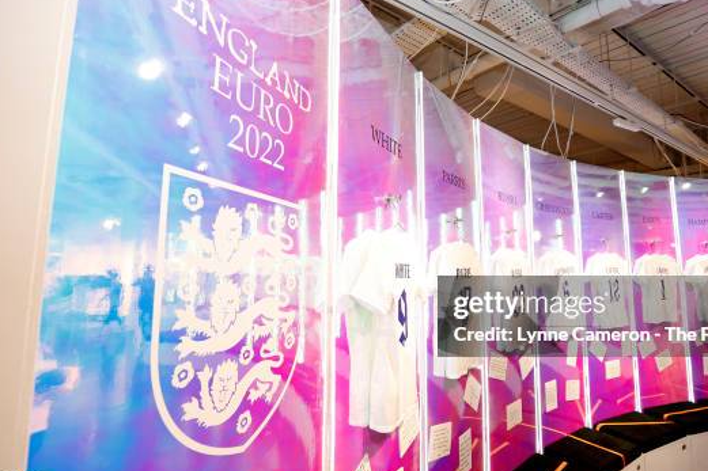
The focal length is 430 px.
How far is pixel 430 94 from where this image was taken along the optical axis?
8.20 ft

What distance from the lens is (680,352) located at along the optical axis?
4.78 meters

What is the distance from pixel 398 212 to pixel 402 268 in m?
0.27

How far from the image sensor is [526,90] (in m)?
4.19

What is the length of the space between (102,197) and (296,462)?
3.17 feet

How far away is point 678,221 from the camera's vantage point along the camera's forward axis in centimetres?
487

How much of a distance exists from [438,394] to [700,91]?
5.31m

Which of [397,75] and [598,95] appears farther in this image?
[598,95]

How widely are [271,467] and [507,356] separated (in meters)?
2.42

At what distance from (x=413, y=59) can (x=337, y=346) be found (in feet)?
12.1

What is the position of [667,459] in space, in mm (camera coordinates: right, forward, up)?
(2800, 3837, -1996)

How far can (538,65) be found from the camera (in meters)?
3.20

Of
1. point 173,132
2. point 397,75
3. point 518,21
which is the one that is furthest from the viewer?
point 518,21

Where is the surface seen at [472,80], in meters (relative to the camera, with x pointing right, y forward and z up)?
(1.21, 4.33, 1.58)

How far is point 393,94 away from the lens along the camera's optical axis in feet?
6.88

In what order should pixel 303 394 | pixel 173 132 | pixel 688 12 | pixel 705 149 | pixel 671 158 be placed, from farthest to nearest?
pixel 671 158 > pixel 705 149 > pixel 688 12 > pixel 303 394 > pixel 173 132

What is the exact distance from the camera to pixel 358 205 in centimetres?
176

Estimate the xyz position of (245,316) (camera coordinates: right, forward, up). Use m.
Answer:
(-0.29, 1.15, -0.21)

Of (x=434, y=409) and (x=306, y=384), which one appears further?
(x=434, y=409)

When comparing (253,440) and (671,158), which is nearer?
(253,440)

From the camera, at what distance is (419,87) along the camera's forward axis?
7.88 ft

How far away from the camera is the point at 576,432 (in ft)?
12.5

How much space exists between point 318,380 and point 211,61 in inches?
41.2
